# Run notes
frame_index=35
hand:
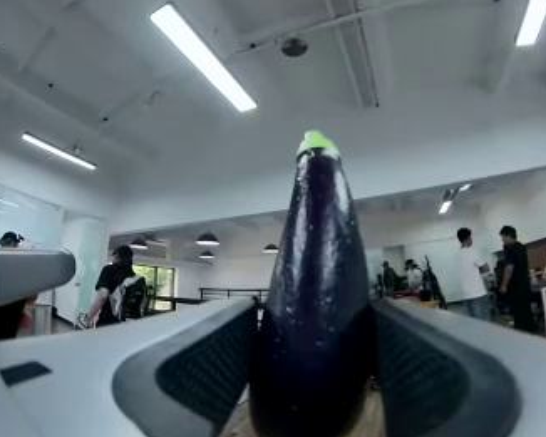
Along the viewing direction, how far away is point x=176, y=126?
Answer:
Around 4.30 m
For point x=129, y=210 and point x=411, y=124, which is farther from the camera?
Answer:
Point x=129, y=210
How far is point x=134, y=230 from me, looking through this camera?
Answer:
Around 5.01 m
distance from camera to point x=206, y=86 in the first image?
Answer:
Around 3.29 m
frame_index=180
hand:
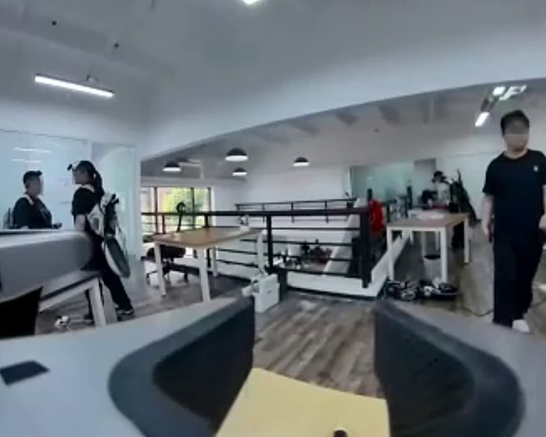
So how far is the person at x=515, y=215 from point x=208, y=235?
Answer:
Around 3.23 m
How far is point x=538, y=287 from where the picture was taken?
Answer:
Around 1.96 m
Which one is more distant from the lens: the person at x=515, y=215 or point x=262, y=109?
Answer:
Point x=262, y=109
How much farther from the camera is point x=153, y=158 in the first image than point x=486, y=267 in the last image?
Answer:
2.25 m
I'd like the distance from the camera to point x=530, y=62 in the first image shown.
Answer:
Around 1.87 m
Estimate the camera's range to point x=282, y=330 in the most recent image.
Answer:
Around 2.34 m
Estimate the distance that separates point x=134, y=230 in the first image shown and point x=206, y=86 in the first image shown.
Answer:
Around 3.29 m
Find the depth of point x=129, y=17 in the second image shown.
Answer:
Around 2.89 m
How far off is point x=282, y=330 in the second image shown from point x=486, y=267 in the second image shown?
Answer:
Around 3.07 m
